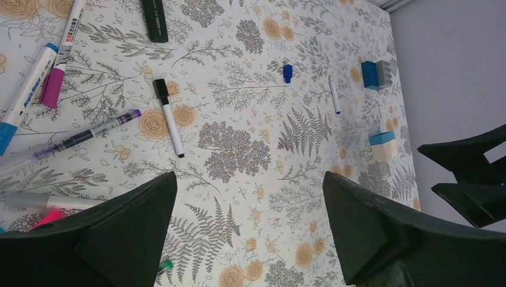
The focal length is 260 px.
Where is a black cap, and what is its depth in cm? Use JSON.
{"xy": [160, 89], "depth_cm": 32.6}
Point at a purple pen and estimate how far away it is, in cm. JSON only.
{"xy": [83, 136], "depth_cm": 27.2}
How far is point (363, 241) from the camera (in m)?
0.096
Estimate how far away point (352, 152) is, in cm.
57.3
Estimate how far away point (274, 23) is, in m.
0.483
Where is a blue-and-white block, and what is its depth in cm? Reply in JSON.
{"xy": [382, 145], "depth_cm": 60.0}
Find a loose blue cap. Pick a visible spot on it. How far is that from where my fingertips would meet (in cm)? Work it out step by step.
Where the fingertips would meet: at (250, 178), depth ≈ 14.9 cm
Loose blue cap: at (288, 73), depth ≈ 47.1 cm
Ahead = object depth - fingertip depth = 47.1 - 14.9 = 32.2 cm
Right of the fingertips ≈ 6.5 cm
Down from the fingertips ≈ -15.2 cm
Straight-line distance = √(ahead² + right² + down²) = √(32.2² + 6.5² + (-15.2)²) = 36.2 cm
